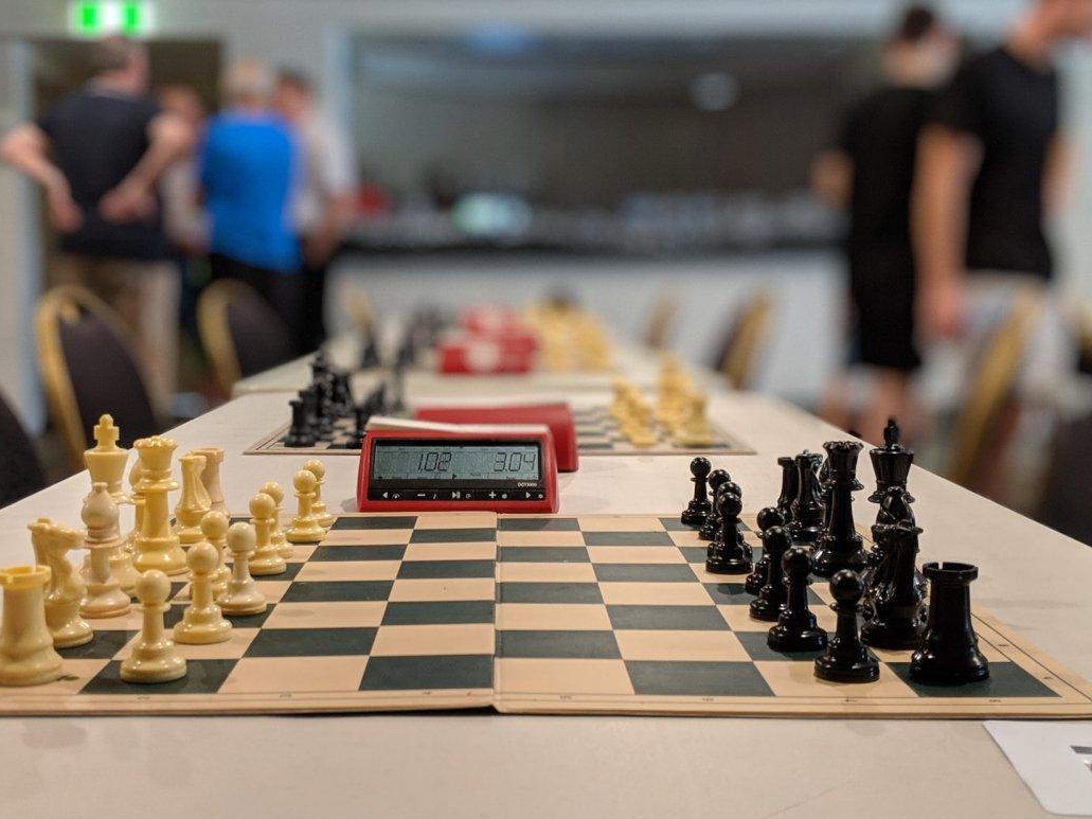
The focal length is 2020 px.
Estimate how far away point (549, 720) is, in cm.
117.7
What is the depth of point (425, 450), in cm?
160.8
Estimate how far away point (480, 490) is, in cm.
159.4
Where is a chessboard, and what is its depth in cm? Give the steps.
Position in the image: (588, 440)
Edges: (245, 451), (744, 444)
Span in pixels = √((744 - 245)² + (451 - 444)²) = 499 px
True span ≈ 48.7 cm
Depth = focal length × true span / span in pixels = 2020 × 48.7 / 499 = 197.1 cm
